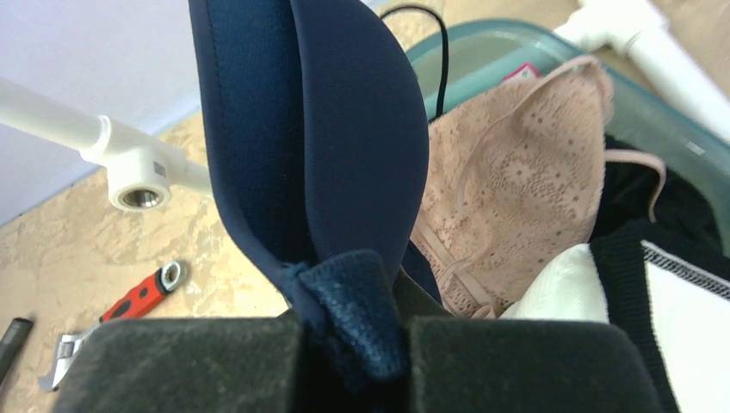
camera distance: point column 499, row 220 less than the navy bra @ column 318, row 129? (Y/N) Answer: N
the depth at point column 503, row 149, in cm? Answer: The camera is 22.6 centimetres from point column 503, row 149.
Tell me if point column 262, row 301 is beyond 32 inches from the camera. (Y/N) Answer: N
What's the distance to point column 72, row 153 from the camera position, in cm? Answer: It's 55.7 centimetres away.
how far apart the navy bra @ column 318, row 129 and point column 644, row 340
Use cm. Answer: Estimated: 16.0 centimetres.
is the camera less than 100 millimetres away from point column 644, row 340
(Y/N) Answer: N
